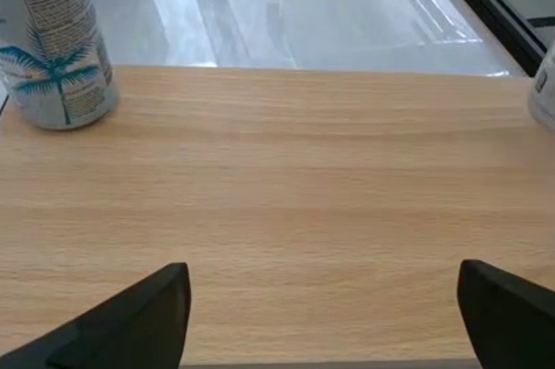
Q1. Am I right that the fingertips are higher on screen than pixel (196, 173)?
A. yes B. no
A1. B

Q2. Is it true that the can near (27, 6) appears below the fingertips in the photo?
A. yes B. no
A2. B

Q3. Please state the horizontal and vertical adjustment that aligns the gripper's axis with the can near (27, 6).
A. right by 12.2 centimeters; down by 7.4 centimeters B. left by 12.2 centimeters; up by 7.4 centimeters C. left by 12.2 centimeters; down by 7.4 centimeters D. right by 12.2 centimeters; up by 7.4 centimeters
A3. B

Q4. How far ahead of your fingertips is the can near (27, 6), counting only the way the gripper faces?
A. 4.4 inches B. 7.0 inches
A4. A

